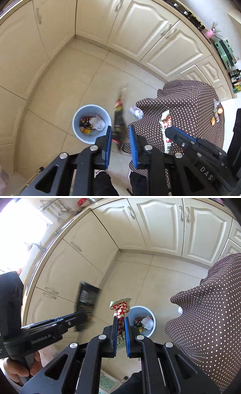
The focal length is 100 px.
**For this image, is the camera closer to the red-and-white wrapper at column 166, row 123 or not, when compared with the black snack wrapper at column 119, row 120? Yes or no?**
yes

**Who is nearer to the camera, the brown dotted cloth at column 192, row 108 or the crumpled white paper at column 136, row 111?**
Between the brown dotted cloth at column 192, row 108 and the crumpled white paper at column 136, row 111, the lens is nearest to the brown dotted cloth.

**what is distance of the light blue bin at column 75, row 123 to the camera**
From where the picture was taken, the light blue bin at column 75, row 123 is about 0.573m away.

